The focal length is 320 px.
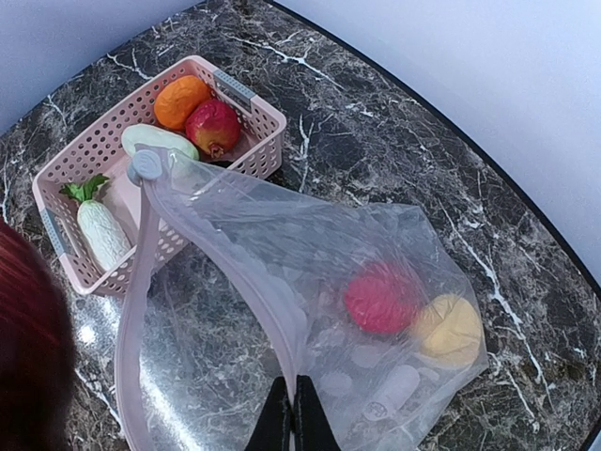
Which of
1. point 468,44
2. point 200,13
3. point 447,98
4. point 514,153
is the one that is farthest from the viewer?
point 200,13

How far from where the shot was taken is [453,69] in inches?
15.60

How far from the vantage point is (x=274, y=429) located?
2.56 inches

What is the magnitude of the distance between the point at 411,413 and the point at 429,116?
411mm

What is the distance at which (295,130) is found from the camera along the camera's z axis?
1.447 feet

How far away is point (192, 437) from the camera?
0.292 metres

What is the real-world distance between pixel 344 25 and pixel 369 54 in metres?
0.077

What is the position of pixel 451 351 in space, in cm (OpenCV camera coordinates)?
(17.4, 13.7, 30.5)

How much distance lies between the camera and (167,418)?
300mm

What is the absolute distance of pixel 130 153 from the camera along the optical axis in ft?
1.303

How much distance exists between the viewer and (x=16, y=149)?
0.472 metres

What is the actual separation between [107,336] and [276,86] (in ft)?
1.421

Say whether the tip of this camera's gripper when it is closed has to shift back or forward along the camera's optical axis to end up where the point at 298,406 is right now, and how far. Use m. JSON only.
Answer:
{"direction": "back", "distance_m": 0.018}

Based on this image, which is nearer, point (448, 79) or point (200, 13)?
point (448, 79)

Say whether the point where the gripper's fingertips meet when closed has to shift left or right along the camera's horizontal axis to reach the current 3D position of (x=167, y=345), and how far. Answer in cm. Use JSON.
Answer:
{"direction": "left", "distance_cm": 14.3}

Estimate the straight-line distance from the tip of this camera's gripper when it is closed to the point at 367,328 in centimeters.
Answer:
23.8

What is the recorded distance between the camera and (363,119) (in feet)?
1.457

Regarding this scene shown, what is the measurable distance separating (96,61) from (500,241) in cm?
82.8

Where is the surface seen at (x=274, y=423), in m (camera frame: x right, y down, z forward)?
(-0.004, 0.047, 0.067)

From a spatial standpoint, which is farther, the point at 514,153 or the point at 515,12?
the point at 514,153

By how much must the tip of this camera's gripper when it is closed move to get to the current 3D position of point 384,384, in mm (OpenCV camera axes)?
(95, 111, 201)

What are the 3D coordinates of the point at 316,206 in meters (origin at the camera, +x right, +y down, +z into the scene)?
(0.030, -0.024, 0.387)

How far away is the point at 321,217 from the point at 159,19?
0.622 m

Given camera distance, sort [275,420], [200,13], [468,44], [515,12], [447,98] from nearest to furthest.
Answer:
[275,420]
[515,12]
[468,44]
[447,98]
[200,13]

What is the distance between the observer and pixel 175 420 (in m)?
0.300

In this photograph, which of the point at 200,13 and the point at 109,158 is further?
the point at 200,13

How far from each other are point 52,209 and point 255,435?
404 mm
